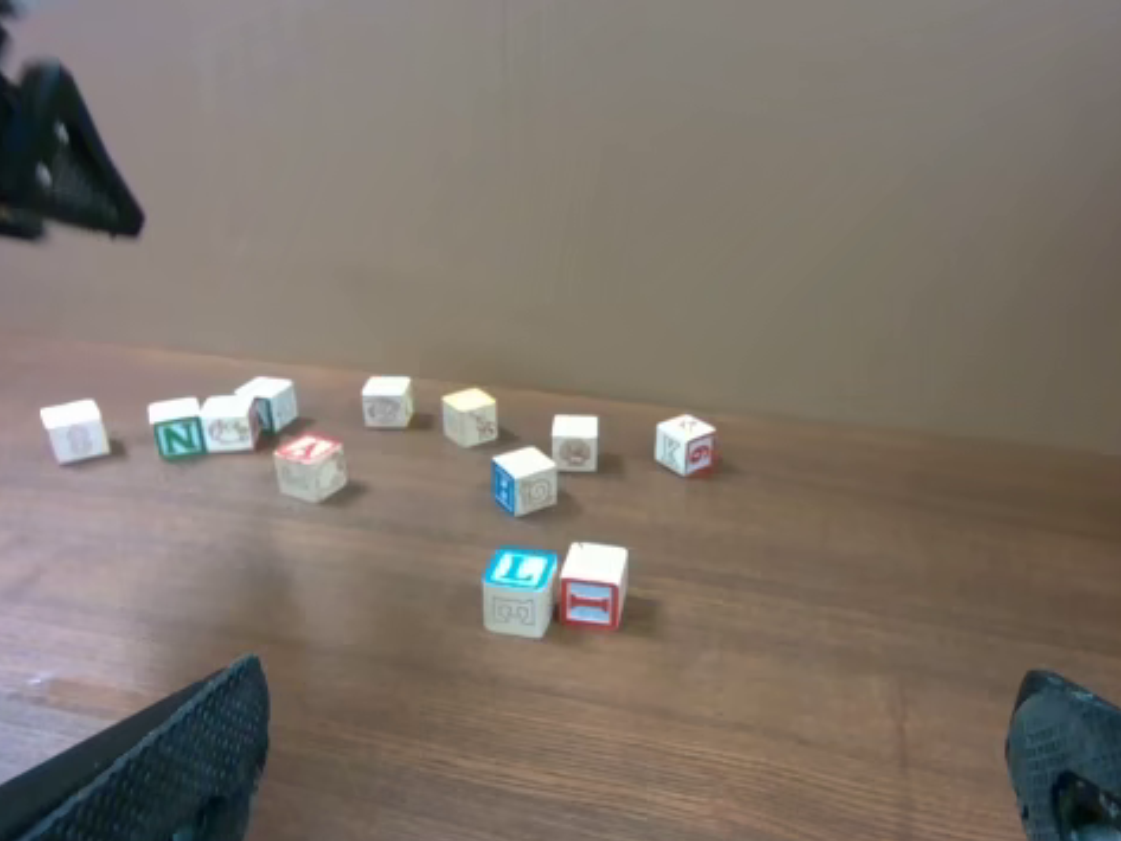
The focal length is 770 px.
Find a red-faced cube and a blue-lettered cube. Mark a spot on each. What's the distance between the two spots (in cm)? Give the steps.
Red-faced cube: pixel (591, 593), depth ≈ 37.8 cm
Blue-lettered cube: pixel (522, 465), depth ≈ 47.3 cm
Gap in the image plane ≈ 7.5 cm
Depth gap = 47.3 - 37.8 = 9.5 cm
Straight-line distance = √(gap in the image plane² + depth gap²) = √(7.5² + 9.5²) = 12.1 cm
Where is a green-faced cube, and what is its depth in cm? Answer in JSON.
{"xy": [271, 389], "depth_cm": 55.7}
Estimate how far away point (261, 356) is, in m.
0.688
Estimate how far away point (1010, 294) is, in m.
0.558
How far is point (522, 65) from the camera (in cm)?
54.6
